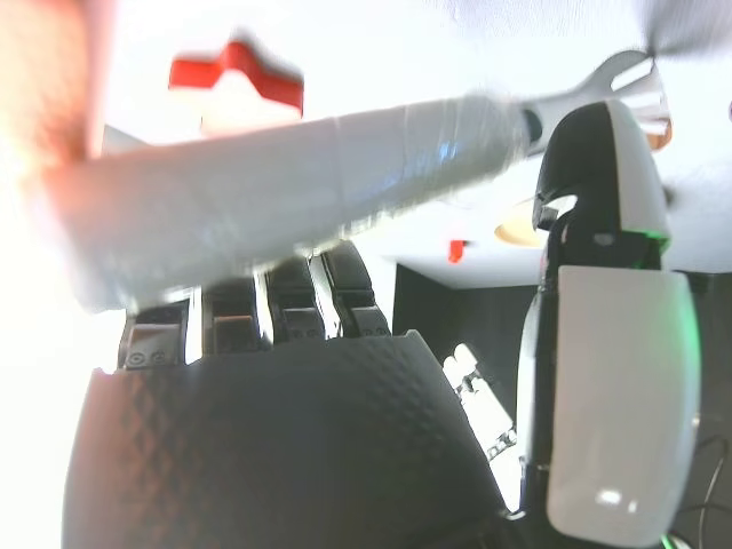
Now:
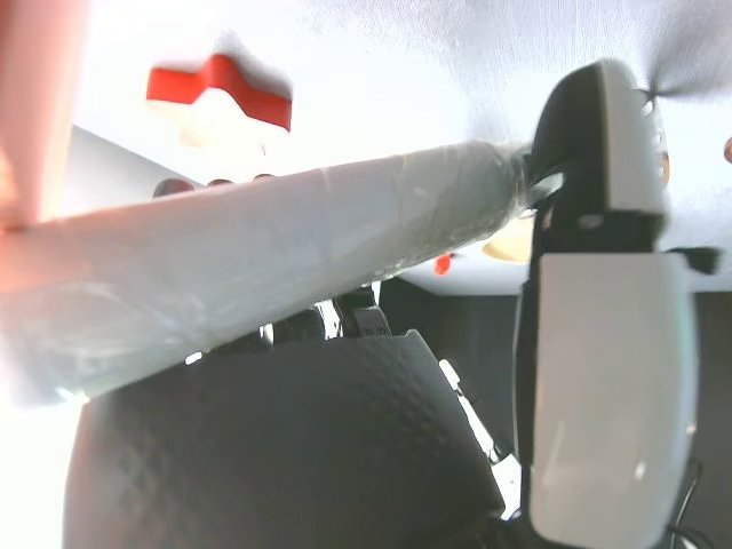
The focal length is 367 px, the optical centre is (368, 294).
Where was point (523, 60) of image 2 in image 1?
[521, 27]
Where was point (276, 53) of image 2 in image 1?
[287, 36]
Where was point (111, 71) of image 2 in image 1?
[136, 64]
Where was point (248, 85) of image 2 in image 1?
[262, 71]
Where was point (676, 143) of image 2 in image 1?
[678, 104]
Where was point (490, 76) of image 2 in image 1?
[490, 46]
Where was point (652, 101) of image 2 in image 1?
[651, 62]
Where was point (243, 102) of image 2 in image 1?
[258, 85]
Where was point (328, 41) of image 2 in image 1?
[336, 21]
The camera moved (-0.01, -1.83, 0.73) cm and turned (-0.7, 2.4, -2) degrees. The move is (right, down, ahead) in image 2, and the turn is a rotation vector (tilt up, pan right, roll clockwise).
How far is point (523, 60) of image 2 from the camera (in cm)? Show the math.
Same point in image 1: (521, 27)
Lens distortion: too large to triangulate
Depth by eye ≈ 14.5 cm
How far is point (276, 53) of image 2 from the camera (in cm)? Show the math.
Same point in image 1: (287, 36)
Lens distortion: too large to triangulate
Depth by eye ≈ 15.1 cm
